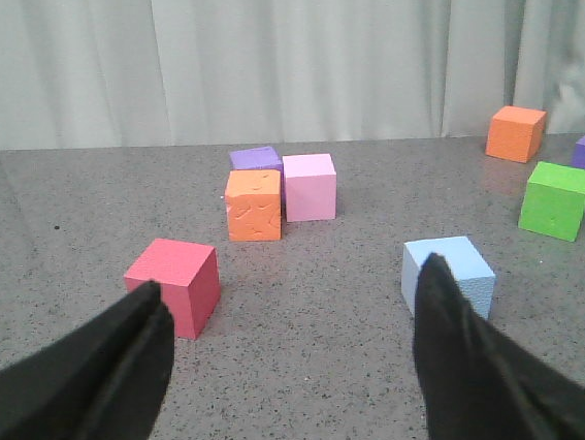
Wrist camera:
(1) Estimate, in the real 3D scene, the distance from the spot at pixel (532, 231) to the spot at pixel (293, 316). Use centimetres. Roughly is fine. Return JSON.
Solution: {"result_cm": 30}
(2) What depth does the camera see the spot at pixel (43, 115) at (centimetres)? Roughly is fine. Return JSON.
Solution: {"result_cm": 82}
(3) So how much further back is the spot at pixel (563, 91) than the spot at pixel (532, 231), then (centimetres)? Roughly is fine. Return JSON.
Solution: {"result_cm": 22}
(4) distance from camera to the spot at pixel (225, 123) (centimetres)? Roughly is fine. Return JSON.
Solution: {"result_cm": 82}
(5) Find the distance between the spot at pixel (293, 316) and the camera. Use centimetres. Roughly is fine. Return JSON.
Solution: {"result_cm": 47}
(6) Depth to the spot at pixel (448, 253), please. Use centimetres. Roughly is fine. Return JSON.
Solution: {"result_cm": 45}
(7) Q: distance between the spot at pixel (330, 294) and the spot at pixel (43, 115) (centimetres)? Roughly is fine. Return JSON.
Solution: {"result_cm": 59}
(8) Work out how far the spot at pixel (330, 294) is from the camera's viewpoint. Use centimetres. Roughly is fine. Return JSON.
Solution: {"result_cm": 50}
